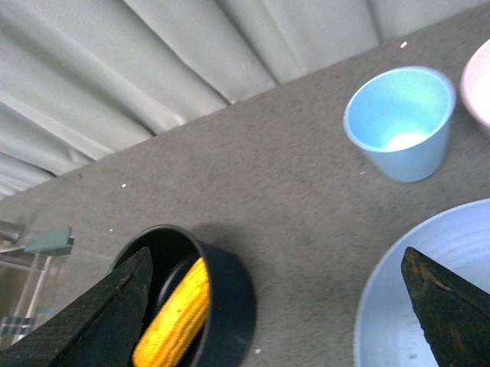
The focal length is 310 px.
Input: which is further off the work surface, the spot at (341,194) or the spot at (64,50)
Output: It's the spot at (64,50).
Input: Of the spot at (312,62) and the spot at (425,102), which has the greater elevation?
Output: The spot at (425,102) is higher.
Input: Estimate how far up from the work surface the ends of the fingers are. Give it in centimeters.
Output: I'd estimate 20.9cm.
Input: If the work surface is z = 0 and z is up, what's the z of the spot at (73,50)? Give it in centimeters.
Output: It's 19.6cm up.
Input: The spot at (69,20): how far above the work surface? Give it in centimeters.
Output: Its height is 22.8cm.
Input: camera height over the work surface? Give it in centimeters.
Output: The camera is at 29.6cm.
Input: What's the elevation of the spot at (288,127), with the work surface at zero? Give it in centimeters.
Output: Its height is 0.0cm.
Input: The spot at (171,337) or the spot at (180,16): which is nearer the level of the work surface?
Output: The spot at (171,337) is lower.
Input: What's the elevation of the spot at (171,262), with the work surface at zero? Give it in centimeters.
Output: It's 2.0cm up.
